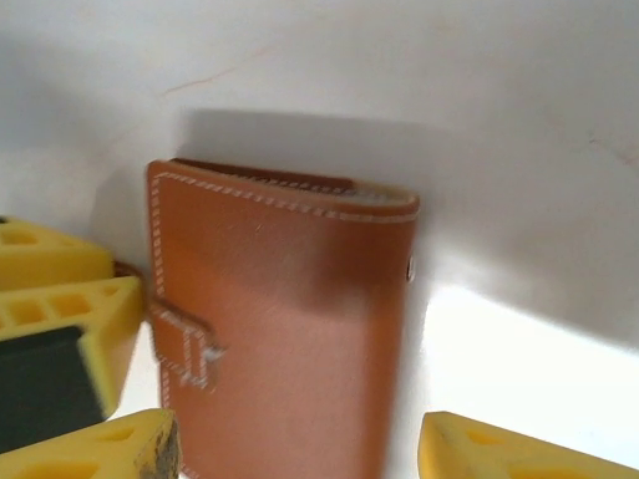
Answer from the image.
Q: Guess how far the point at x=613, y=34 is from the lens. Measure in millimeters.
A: 93
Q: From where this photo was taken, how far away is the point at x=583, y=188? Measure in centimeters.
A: 10.3
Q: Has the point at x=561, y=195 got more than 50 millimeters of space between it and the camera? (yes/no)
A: Yes.
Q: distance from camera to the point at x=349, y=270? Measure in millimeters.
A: 106
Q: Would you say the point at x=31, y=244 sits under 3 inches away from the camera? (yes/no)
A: No.
